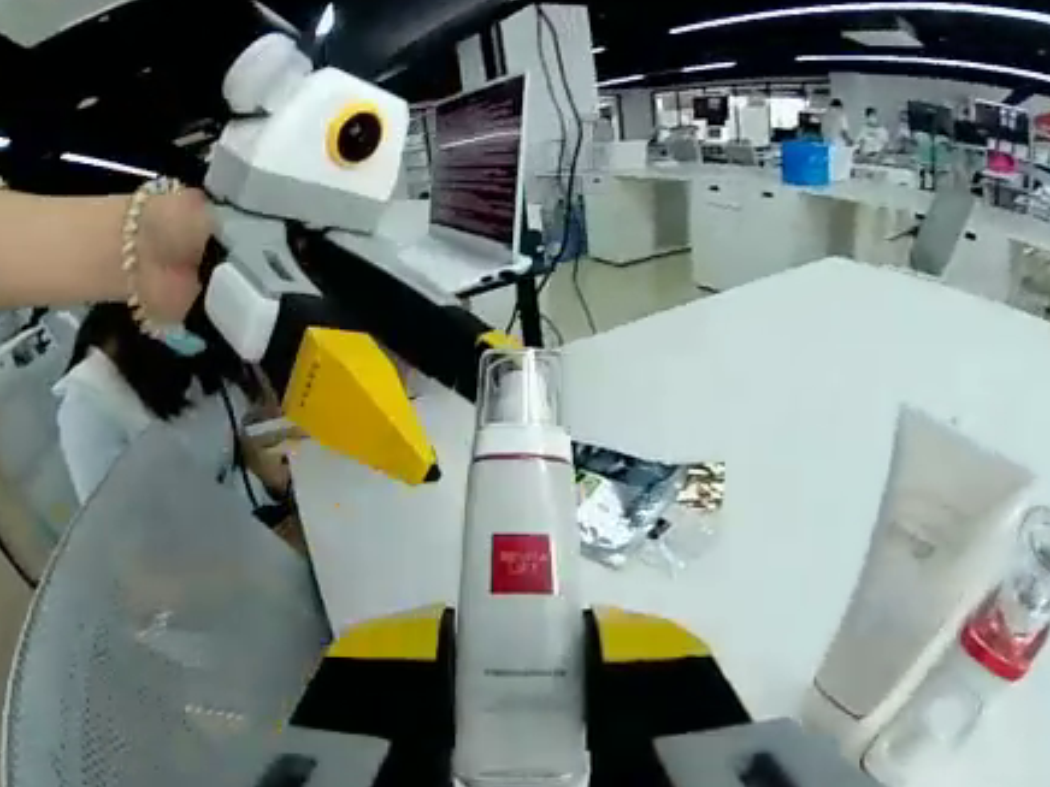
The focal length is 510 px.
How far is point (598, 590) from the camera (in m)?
0.324
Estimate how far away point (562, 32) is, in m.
3.715
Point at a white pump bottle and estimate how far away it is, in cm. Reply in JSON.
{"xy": [521, 571], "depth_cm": 10.2}
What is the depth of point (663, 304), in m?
2.771
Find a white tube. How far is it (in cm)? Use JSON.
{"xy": [909, 554], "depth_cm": 14.1}
